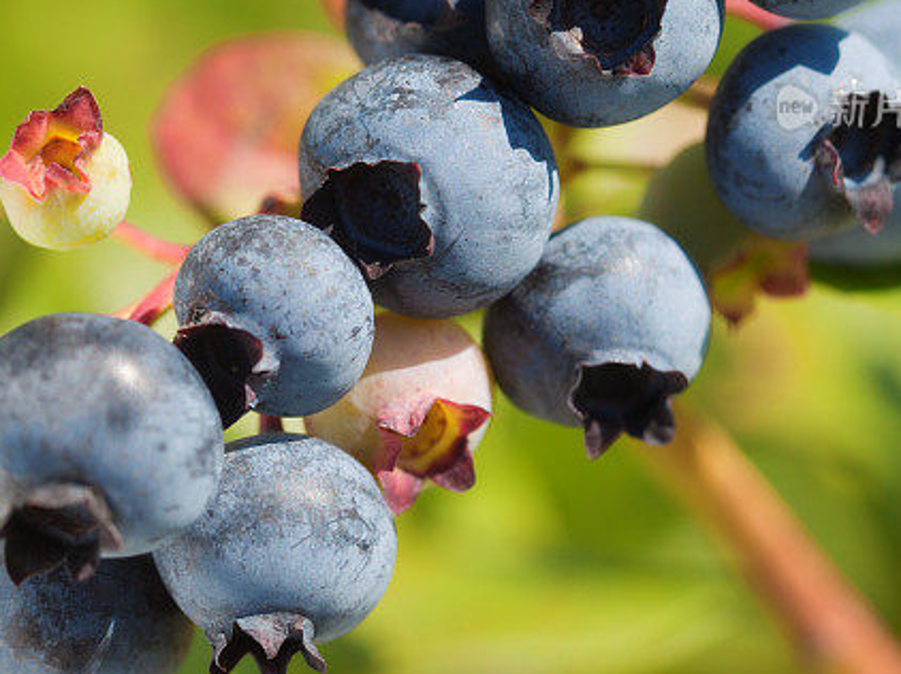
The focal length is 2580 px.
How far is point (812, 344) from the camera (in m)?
0.198
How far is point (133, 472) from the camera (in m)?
0.106
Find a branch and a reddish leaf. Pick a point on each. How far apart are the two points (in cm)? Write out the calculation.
Branch: at (803, 587), depth ≈ 15.8 cm
Reddish leaf: at (244, 118), depth ≈ 14.6 cm
Offset across the image ≈ 4.4 cm
Depth offset = 15.8 - 14.6 = 1.2 cm
Total distance = √(offset across the image² + depth offset²) = √(4.4² + 1.2²) = 4.6 cm
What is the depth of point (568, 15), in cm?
11.5
